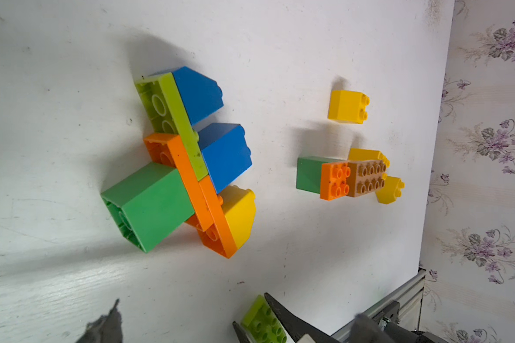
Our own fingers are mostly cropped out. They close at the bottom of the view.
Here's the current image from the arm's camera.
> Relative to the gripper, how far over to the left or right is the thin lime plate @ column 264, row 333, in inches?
1 in right
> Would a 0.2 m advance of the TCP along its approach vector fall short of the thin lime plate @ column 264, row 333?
no
